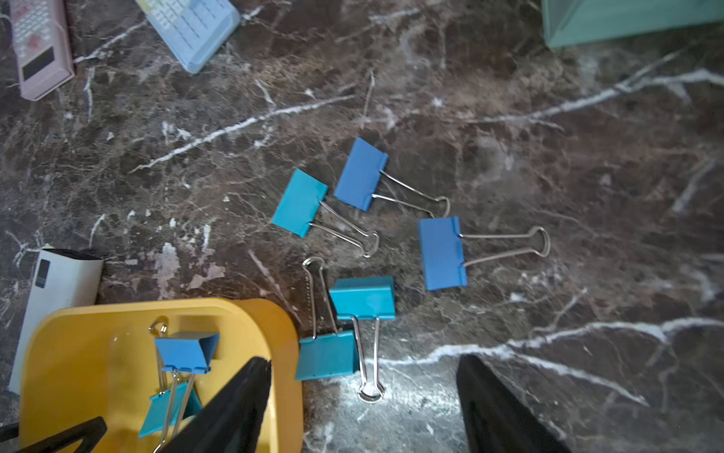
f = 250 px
For the hand to aim right at the teal binder clip seen at column 305, row 192, up or down according to its camera?
Answer:
Up.
teleop check: sideways distance from claw to the teal binder clip seen at column 305, row 192 in centimeters?
Answer:
Left by 5.0 centimetres.
Is the blue clip seen at column 187, row 350 to the gripper's left or to its right?
Answer:
Left.
gripper pushed 7 centimetres where it points... still short of the teal binder clip seen at column 305, row 192? Write 1 for yes and 0 for no.
Answer:
1
How far ahead of the fingertips, along the gripper's axis, is the blue clip seen at column 187, row 350 in centimeters?
Answer:
9.7 centimetres.
